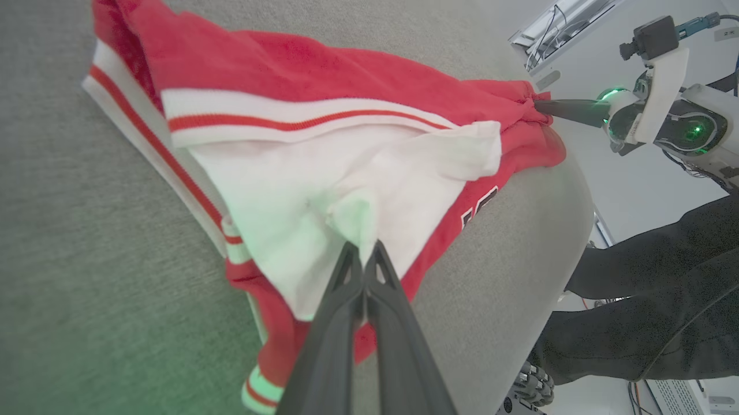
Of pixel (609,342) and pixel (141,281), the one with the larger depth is pixel (609,342).
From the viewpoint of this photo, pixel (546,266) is 26.7 centimeters away.
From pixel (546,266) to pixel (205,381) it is 28.3 centimeters.
